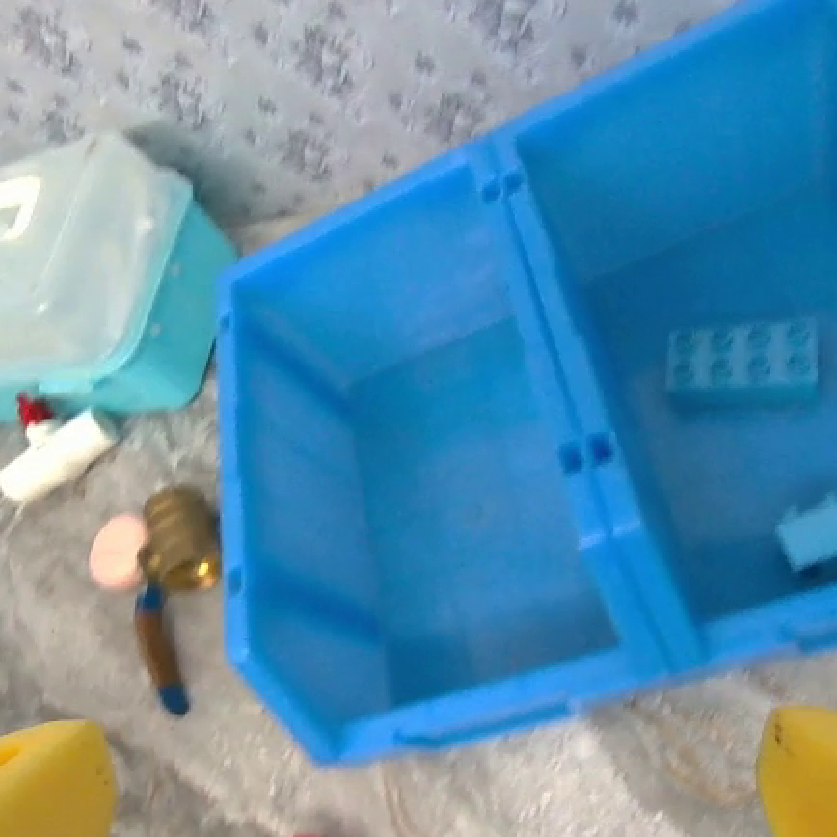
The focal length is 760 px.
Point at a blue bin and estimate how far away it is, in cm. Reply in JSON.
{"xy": [386, 718], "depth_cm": 30.8}
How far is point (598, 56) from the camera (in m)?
0.41
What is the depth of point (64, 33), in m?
0.47
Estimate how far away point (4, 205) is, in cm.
49.5
